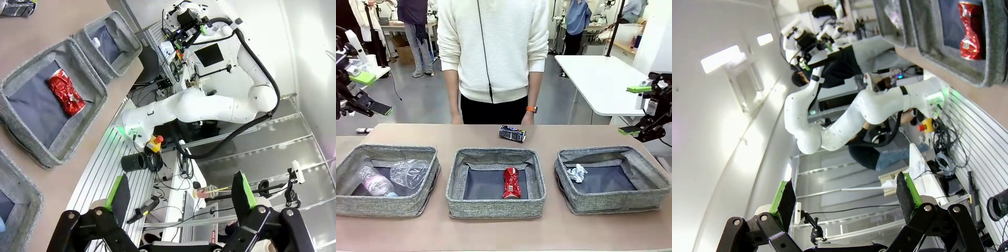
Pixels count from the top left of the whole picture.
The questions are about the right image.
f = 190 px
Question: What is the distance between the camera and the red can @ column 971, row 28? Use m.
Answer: 0.264 metres

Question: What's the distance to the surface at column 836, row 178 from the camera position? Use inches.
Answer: 150.2 inches

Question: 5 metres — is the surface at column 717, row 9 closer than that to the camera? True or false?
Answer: true

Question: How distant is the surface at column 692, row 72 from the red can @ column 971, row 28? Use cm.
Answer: 243.9 centimetres

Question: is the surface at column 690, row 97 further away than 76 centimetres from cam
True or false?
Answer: true

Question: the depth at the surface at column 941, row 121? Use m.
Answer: 0.813 metres

